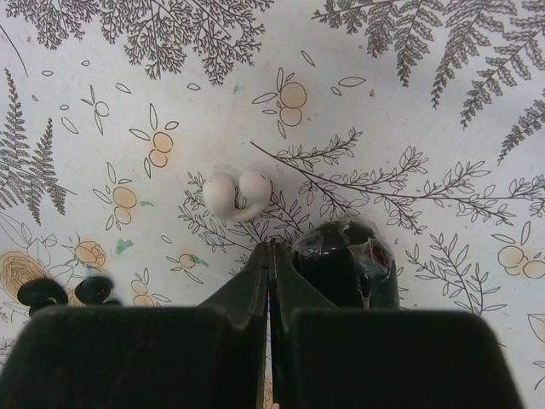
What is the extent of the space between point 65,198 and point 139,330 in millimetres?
166

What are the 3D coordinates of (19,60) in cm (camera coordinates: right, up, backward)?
(-11.4, 6.6, -14.9)

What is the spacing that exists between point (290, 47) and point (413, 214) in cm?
7.9

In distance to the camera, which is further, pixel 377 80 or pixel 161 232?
pixel 161 232

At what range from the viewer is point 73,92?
0.148 metres

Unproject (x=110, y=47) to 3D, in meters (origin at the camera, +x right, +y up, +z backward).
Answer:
(-0.067, 0.067, -0.137)

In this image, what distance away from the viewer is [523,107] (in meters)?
0.111

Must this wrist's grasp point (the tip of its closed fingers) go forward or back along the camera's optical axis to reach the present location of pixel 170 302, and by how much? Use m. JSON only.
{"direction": "forward", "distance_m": 0.029}

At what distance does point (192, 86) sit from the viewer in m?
0.135

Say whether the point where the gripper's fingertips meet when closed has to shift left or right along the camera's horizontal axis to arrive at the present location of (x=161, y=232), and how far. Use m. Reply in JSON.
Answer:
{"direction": "left", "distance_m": 0.053}

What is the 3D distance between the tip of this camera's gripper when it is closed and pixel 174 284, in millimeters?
58

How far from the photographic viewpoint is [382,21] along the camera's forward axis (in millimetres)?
112

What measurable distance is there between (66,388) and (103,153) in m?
0.145

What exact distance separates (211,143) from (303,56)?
51 millimetres

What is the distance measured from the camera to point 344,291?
121 millimetres

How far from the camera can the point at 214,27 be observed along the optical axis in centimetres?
12.5

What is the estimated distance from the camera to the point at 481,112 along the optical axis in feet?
0.376

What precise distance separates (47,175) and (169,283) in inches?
3.23

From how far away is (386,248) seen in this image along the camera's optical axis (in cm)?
12.3

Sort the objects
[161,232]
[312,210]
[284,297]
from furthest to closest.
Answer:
[161,232] → [312,210] → [284,297]

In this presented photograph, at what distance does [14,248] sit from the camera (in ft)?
0.629

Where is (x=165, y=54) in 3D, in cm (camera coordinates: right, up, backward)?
(-4.3, 6.1, -13.3)

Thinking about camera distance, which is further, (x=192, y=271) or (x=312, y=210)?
(x=192, y=271)

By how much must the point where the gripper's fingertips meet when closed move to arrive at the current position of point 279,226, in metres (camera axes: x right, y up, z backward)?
(0.004, 0.011, 0.002)

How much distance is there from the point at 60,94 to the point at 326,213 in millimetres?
131

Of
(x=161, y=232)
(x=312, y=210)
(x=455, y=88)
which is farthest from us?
(x=161, y=232)

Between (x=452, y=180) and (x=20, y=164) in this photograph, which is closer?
(x=452, y=180)
